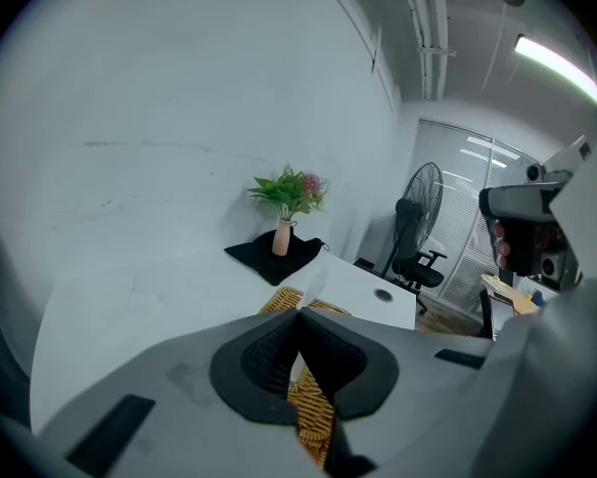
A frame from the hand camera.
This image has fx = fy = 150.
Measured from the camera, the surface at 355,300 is 40cm away.
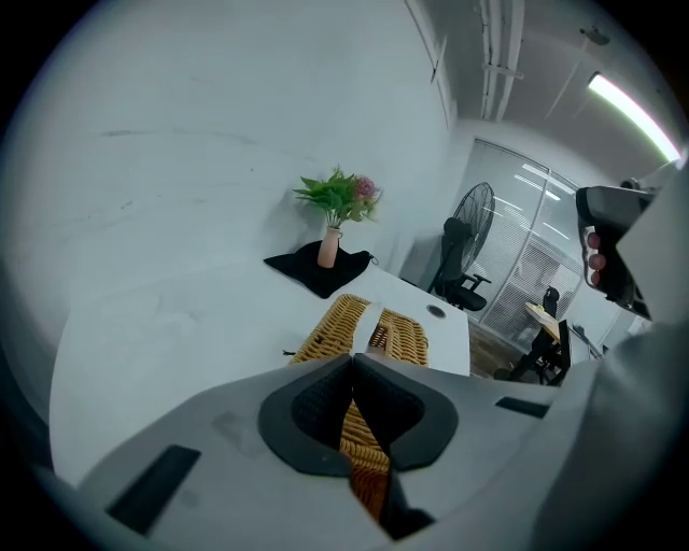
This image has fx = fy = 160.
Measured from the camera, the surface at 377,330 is 19cm away.
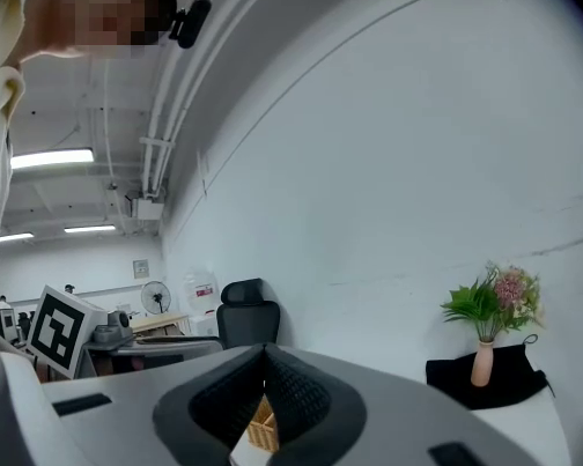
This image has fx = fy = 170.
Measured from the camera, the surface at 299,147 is 85cm away.
